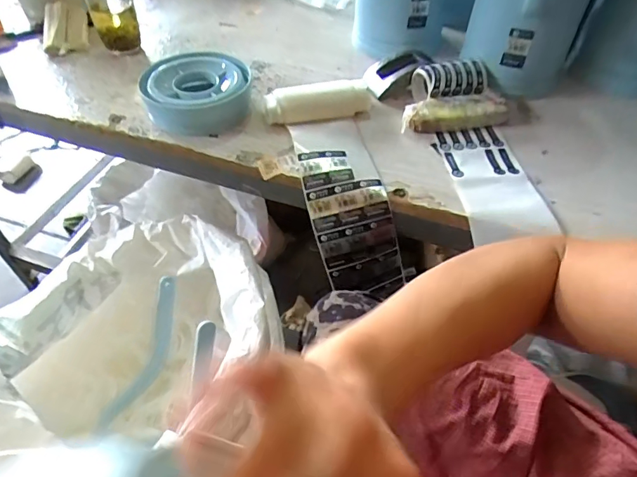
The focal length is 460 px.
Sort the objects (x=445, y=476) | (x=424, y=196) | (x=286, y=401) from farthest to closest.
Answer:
(x=424, y=196) > (x=445, y=476) > (x=286, y=401)

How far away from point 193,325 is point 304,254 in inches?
25.22

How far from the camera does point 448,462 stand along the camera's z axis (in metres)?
0.443

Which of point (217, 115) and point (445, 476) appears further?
point (217, 115)

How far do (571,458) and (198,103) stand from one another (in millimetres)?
592

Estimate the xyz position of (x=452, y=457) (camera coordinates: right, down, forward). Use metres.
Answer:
(0.128, 0.209, 0.439)

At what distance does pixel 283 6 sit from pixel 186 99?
35.5cm

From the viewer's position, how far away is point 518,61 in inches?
26.04

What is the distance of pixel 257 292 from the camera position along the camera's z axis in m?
0.557

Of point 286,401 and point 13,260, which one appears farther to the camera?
point 13,260

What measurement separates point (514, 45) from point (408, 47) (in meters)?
0.187

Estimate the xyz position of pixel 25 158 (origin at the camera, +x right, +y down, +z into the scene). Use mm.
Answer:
(-934, -254, 1461)

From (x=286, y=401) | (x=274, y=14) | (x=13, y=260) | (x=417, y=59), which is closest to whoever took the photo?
(x=286, y=401)

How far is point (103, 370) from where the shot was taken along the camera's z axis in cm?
62.3

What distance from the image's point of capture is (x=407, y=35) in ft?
2.512

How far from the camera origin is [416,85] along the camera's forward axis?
68.9 cm

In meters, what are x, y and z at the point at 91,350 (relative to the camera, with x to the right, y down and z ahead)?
(-0.306, 0.151, 0.618)

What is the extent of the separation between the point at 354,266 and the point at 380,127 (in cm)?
20.9

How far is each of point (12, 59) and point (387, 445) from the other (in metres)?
0.935

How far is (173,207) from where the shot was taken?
1158 millimetres

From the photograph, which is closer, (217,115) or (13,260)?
(217,115)

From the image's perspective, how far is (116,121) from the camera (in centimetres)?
65.6

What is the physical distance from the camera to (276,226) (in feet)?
4.197
